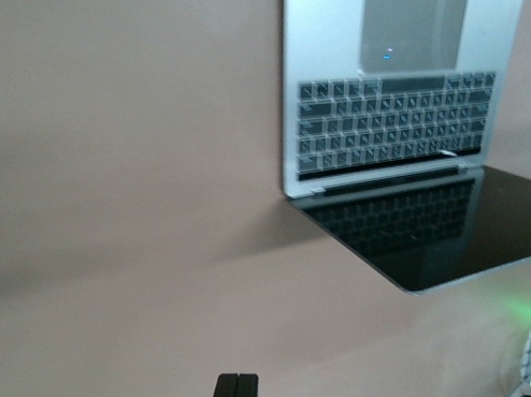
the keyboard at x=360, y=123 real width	10 centimetres
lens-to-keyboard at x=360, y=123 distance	46 centimetres
